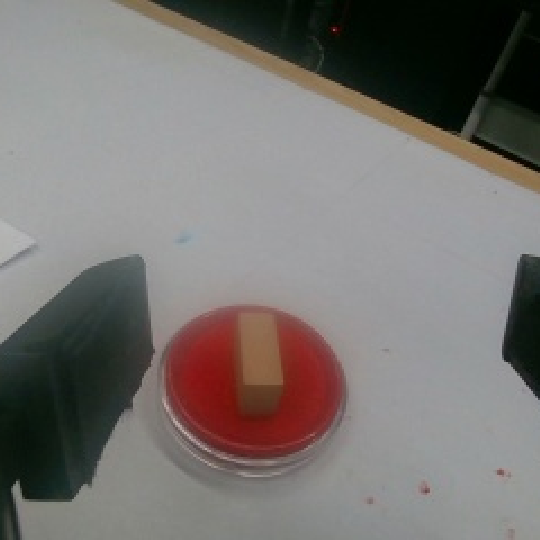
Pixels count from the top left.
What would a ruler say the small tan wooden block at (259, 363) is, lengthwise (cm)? 4.0 centimetres
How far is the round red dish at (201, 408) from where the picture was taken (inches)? 7.4 inches
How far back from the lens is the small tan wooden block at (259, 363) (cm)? 18.0 centimetres
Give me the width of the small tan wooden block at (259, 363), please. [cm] 1.5 centimetres
